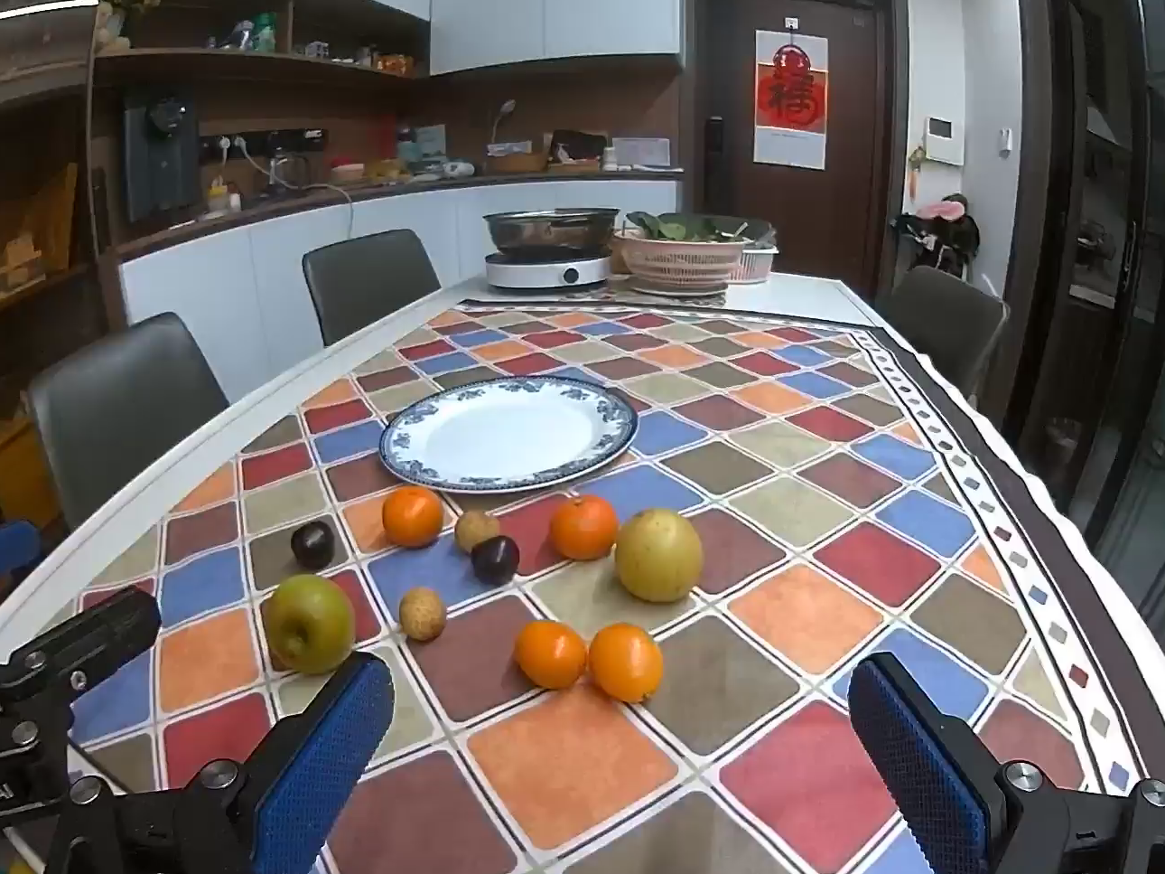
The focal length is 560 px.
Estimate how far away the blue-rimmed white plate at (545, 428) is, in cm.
46.9
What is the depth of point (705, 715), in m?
0.236
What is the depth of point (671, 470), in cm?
42.2
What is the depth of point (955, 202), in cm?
178.5
